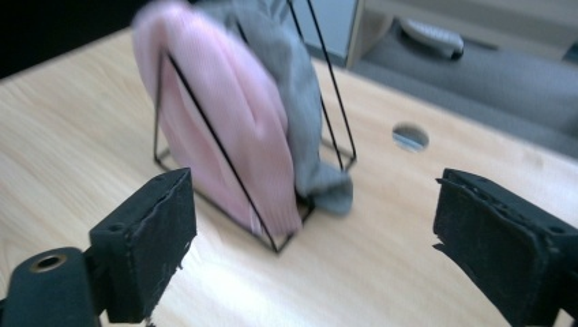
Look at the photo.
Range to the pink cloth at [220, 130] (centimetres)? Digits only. 21.5
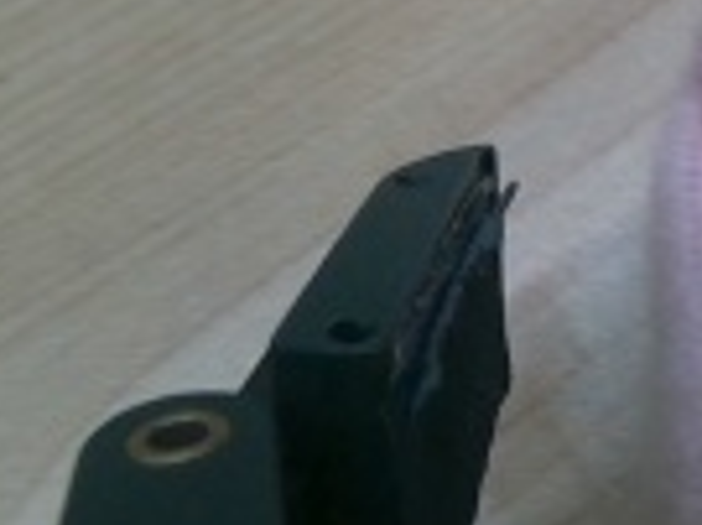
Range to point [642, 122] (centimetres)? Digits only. 13.2
